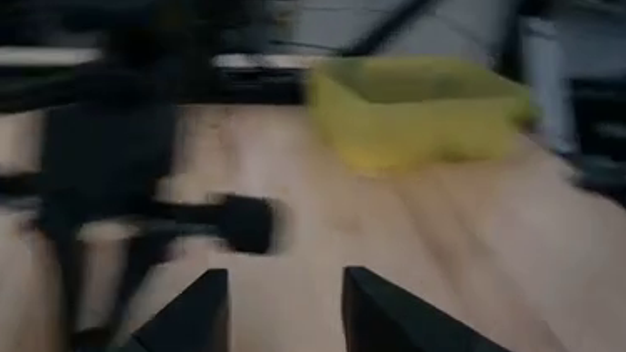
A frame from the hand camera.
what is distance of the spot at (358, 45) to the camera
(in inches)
24.8 in.

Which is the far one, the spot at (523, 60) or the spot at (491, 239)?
The spot at (523, 60).

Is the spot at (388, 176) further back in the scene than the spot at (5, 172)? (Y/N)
Y.

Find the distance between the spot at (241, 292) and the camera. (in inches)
13.6 in.

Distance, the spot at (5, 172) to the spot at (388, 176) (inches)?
13.0 in.

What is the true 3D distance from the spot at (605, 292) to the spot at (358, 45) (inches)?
14.1 in.

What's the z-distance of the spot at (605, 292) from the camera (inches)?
15.6 in.

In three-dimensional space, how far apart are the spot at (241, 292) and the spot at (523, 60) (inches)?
18.1 in.

